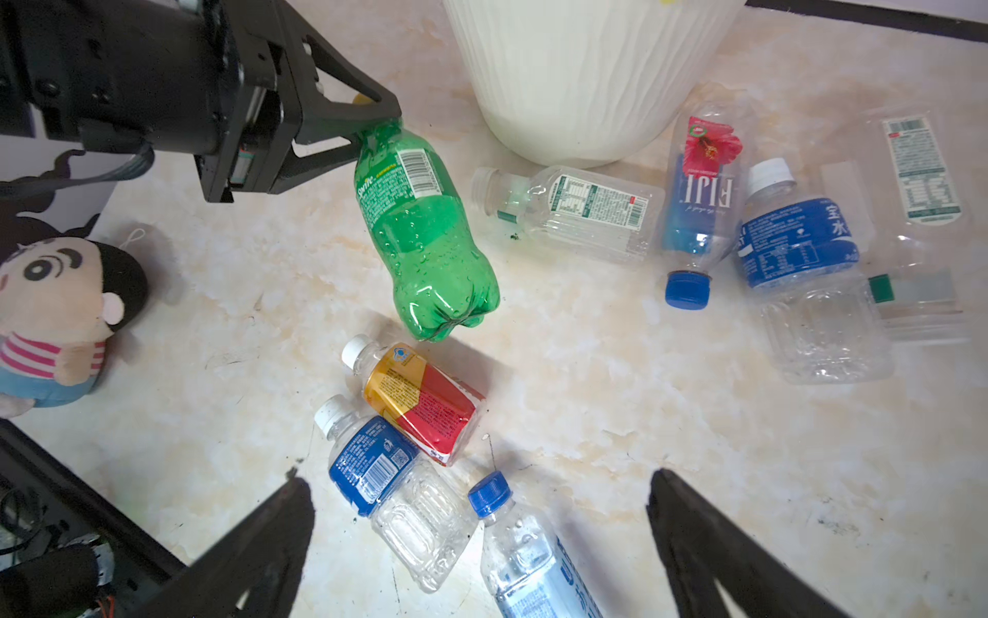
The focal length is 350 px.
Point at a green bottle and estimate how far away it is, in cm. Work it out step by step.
Pixel: (447, 290)
Edges: (376, 247), (464, 209)
Size in the image = sqrt((464 - 376)^2 + (247 - 209)^2) = 96 px
Actual size ≈ 5.7 cm
Depth = focal length * actual size / size in the image = 350 * 5.7 / 96 = 20.8 cm
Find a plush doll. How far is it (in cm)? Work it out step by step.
Pixel: (73, 284)
Edges: (74, 237), (74, 400)
Size in the image = 400 - 237 = 163 px
Actual size ≈ 16.4 cm
Depth = focal length * actual size / size in the image = 350 * 16.4 / 163 = 35.2 cm
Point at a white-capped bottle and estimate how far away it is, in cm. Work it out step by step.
Pixel: (382, 473)
Edges: (325, 403), (456, 559)
Size in the image = sqrt((456 - 325)^2 + (559 - 403)^2) = 204 px
Actual size ≈ 15.8 cm
Depth = focal length * actual size / size in the image = 350 * 15.8 / 204 = 27.1 cm
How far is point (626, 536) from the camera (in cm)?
28.2
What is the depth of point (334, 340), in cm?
36.4
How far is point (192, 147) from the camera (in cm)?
16.4
